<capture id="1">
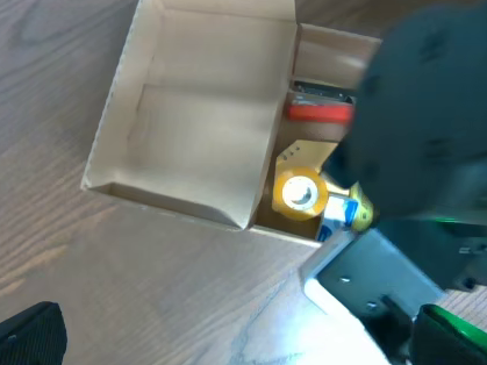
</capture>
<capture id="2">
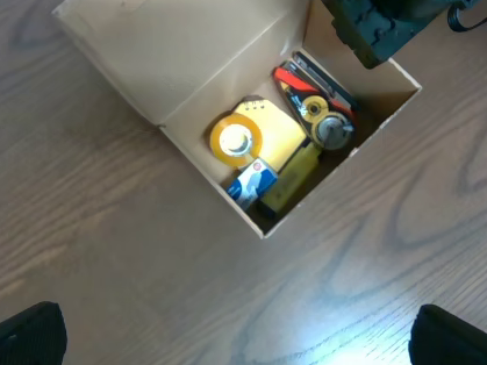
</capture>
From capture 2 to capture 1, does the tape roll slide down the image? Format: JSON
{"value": "yes"}

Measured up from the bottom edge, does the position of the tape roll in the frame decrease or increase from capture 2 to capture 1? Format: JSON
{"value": "decrease"}

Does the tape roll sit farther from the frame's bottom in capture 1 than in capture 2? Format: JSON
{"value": "no"}

